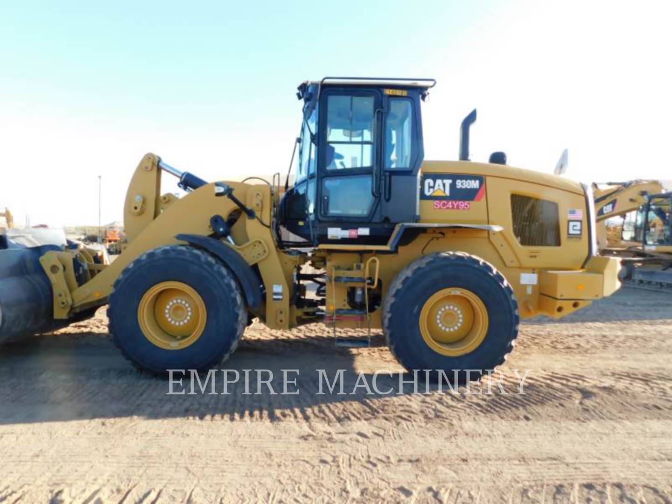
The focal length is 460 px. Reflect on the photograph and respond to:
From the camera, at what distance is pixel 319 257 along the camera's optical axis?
5.23 meters

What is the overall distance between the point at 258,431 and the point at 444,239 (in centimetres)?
282

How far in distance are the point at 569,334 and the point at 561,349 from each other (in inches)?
39.2

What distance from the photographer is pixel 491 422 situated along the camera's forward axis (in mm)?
3646

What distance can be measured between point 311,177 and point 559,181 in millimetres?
2803

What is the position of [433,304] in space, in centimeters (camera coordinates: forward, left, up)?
(459, -97, -52)

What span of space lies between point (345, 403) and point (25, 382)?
10.1ft

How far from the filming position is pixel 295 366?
5059 millimetres

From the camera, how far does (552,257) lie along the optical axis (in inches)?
204

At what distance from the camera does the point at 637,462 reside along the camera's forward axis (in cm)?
308

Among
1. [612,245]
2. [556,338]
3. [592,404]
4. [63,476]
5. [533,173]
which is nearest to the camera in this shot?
[63,476]

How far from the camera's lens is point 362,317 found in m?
4.87

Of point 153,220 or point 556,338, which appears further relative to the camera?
point 556,338

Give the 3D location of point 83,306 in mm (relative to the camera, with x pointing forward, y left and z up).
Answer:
(5246, 2868, -623)

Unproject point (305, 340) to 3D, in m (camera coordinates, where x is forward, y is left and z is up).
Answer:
(6.13, 0.40, -1.18)

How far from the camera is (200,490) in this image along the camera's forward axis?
2.71 meters

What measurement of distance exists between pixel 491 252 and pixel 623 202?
43.7 feet

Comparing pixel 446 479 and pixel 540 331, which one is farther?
pixel 540 331

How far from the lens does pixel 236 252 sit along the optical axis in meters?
4.88

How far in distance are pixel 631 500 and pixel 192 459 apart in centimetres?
268

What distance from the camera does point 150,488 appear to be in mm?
2707

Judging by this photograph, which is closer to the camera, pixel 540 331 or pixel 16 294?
pixel 16 294

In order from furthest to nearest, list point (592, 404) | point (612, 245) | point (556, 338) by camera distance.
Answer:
point (612, 245), point (556, 338), point (592, 404)
